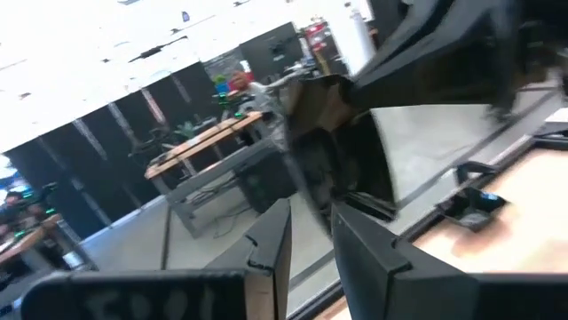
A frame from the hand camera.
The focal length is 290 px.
(1) which one closer to camera, the point at (161, 233) or the point at (108, 206)?
1) the point at (108, 206)
2) the point at (161, 233)
Solution: 2
(2) The point at (318, 14) and the point at (212, 60): which one is nearer to the camera?
1) the point at (318, 14)
2) the point at (212, 60)
Solution: 2
(3) How far is the point at (161, 263) from where the picture was taken?
1) 1.5 m
2) 9.8 m
3) 2.8 m
4) 5.3 m
Solution: 3
